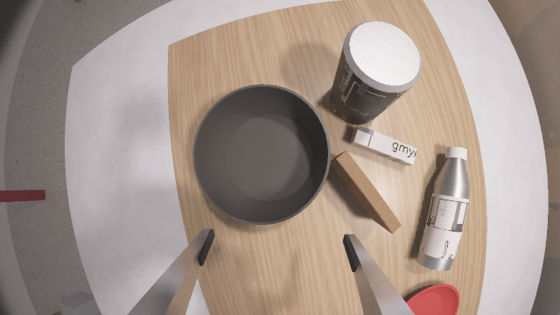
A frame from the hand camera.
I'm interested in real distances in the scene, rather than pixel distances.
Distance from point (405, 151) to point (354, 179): 0.09m
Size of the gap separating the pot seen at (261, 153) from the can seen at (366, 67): 0.03m
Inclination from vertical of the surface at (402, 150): 90°
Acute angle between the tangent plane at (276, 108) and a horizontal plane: 65°
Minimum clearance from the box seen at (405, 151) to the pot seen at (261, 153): 0.04m
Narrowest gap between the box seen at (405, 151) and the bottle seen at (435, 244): 0.04m
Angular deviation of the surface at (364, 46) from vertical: 90°
